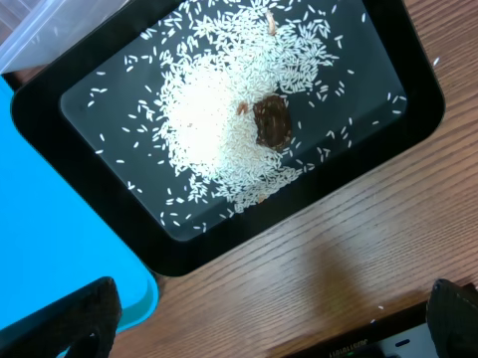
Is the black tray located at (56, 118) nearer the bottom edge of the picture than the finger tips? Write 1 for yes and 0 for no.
0.

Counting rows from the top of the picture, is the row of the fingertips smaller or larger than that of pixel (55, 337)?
The row number is smaller for the fingertips.

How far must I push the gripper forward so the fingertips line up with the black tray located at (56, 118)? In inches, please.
7.1 inches ahead.

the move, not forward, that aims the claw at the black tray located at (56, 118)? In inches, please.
Move 6.9 inches to the left and 0.3 inches up to align with the black tray located at (56, 118).

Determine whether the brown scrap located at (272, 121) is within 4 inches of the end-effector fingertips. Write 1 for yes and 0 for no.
0

